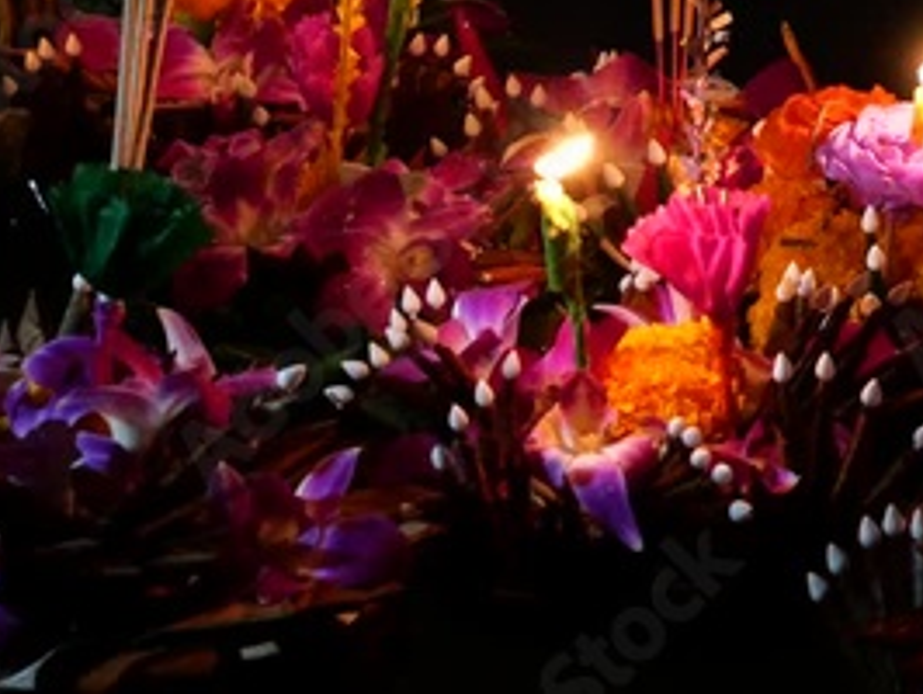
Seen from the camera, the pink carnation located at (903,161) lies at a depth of one hundred thirty-six centimetres.
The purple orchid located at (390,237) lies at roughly one hundred forty centimetres from the camera.
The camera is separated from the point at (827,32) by one hundred eighty-eight centimetres.
